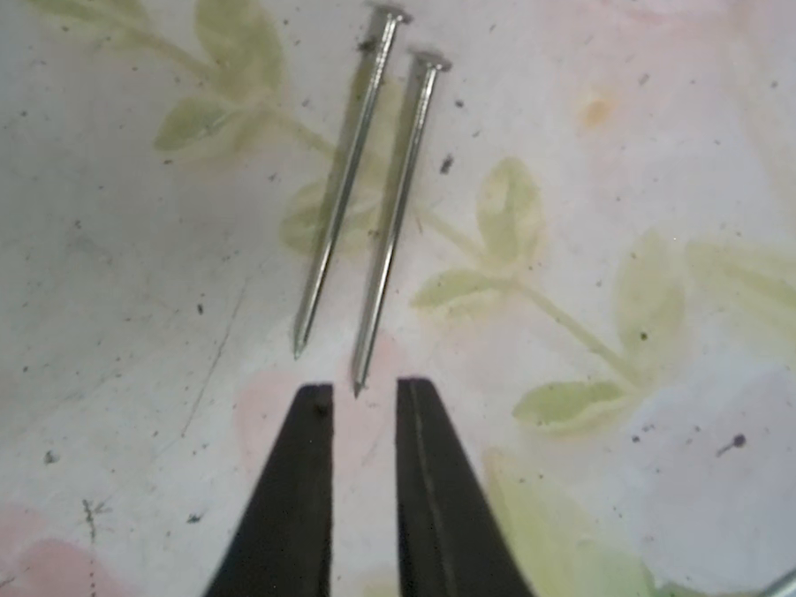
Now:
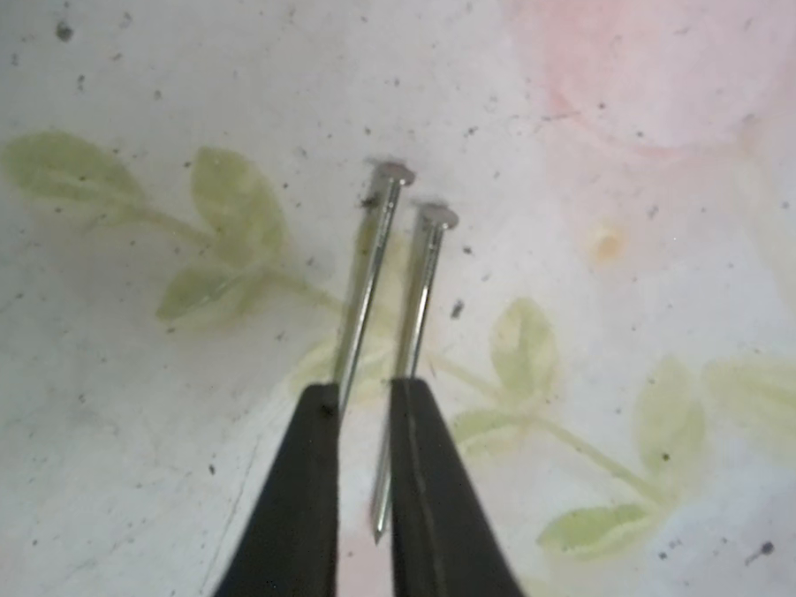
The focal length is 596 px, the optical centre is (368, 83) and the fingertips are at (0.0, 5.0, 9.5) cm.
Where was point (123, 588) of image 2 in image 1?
[108, 424]
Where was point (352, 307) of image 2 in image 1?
[344, 153]
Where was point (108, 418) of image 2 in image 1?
[102, 247]
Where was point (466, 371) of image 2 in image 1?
[451, 228]
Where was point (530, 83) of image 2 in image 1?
out of view
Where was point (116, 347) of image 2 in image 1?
[113, 175]
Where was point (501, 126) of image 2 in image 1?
out of view
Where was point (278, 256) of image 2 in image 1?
[275, 94]
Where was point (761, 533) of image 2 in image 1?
[734, 425]
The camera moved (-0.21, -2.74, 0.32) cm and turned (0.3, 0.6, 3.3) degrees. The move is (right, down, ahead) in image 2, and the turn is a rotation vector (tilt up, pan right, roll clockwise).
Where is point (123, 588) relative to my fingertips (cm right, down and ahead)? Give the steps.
In image 1: (108, 424)
Lens distortion: small
With the camera's turn undone = (108, 424) rotated by (-0.3, -0.6, -3.3) degrees = (120, 444)
Parallax in y = 444 − 588 = -144 px
Pixels from centre = 444 − 83 = 361 px
Depth = (focal length × move down − pixels from centre × move ahead) / parallax = (596 × (-2.74) − 361 × 0.32) / (-144) = (-1633.04 − 115.52) / (-144) = -1748.56 / (-144) = 12.1 cm
Right of the camera ≈ -5.0 cm
Down from the camera ≈ 9.6 cm
From the fingertips = (right, down, depth) − fingertips = (-5.0, 9.6, 12.1) − (0.0, 5.0, 9.5) = (-5.0, 4.6, 2.6) cm
Between the fingers? no
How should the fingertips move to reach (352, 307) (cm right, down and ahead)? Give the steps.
In image 1: (344, 153)
Lens distortion: small
With the camera's turn undone = (344, 153) rotated by (-0.3, -0.6, -3.3) degrees = (342, 158)
Parallax in y = 158 − 307 = -149 px
Pixels from centre = 158 − 83 = 75 px
Depth = (focal length × move down − pixels from centre × move ahead) / parallax = (596 × (-2.74) − 75 × 0.32) / (-149) = (-1633.04 − 24) / (-149) = -1657.04 / (-149) = 11.1 cm
Right of the camera ≈ -0.3 cm
Down from the camera ≈ 3.9 cm
From the fingertips = (right, down, depth) − fingertips = (-0.3, 3.9, 11.1) − (0.0, 5.0, 9.5) = (-0.3, -1.1, 1.6) cm
Between the fingers? no
